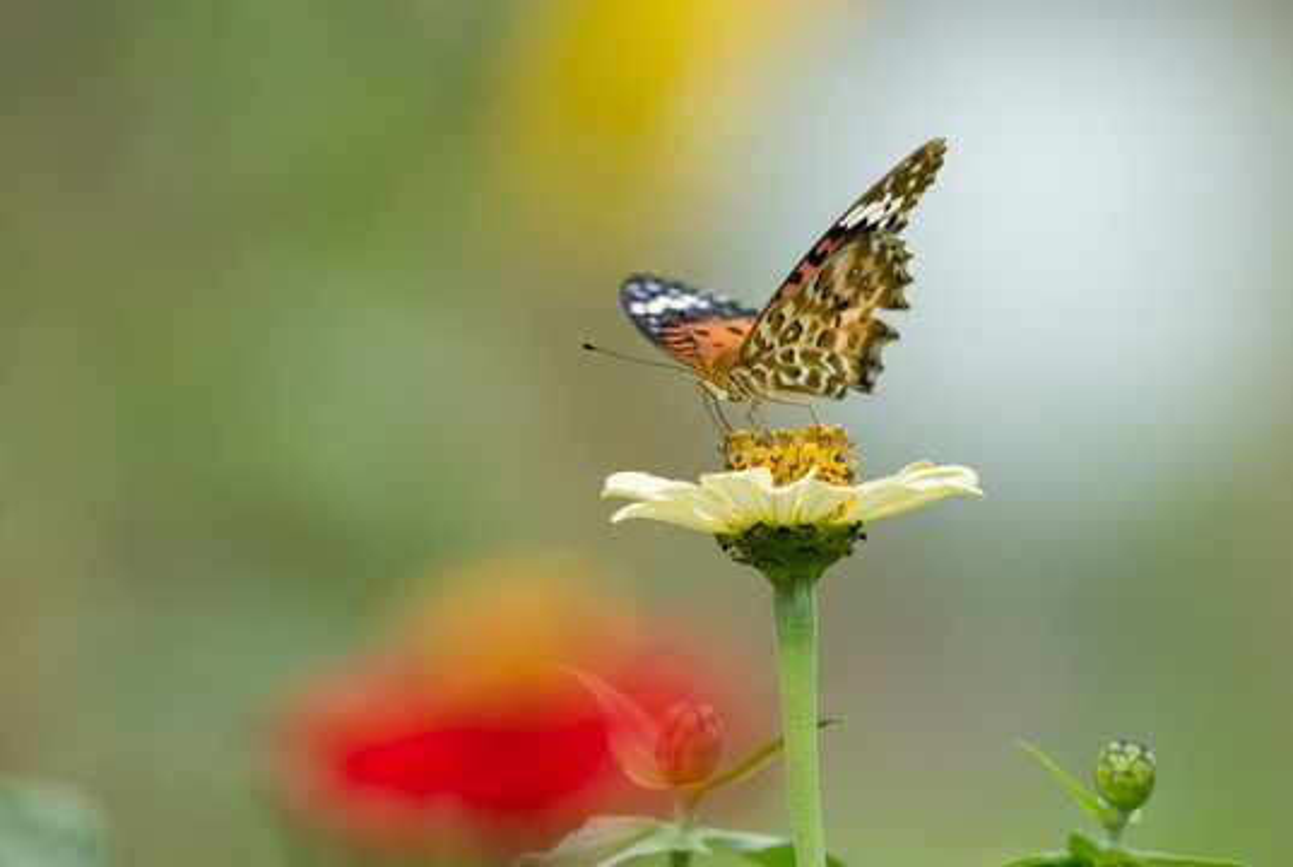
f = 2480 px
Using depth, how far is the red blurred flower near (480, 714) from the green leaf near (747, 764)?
around 9.3 centimetres
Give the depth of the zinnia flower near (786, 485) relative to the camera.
around 35.7 centimetres
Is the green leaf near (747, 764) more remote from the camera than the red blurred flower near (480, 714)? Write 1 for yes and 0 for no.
0
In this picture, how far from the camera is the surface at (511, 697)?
around 41.6 centimetres
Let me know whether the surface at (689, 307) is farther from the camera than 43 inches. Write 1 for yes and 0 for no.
0
